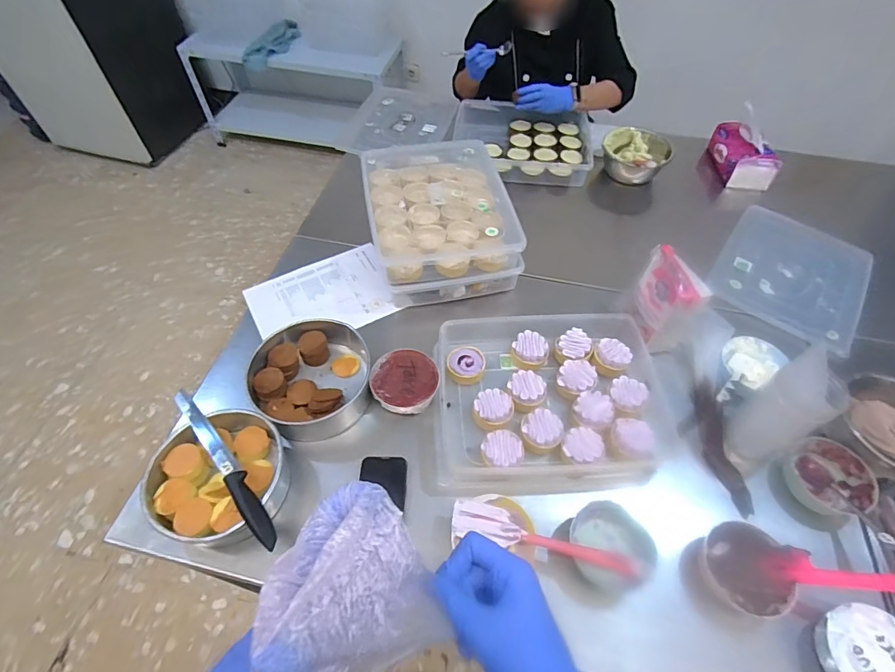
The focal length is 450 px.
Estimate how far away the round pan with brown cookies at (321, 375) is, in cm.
78.2
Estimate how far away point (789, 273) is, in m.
0.956
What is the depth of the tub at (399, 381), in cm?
77.9
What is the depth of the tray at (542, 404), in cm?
76.9
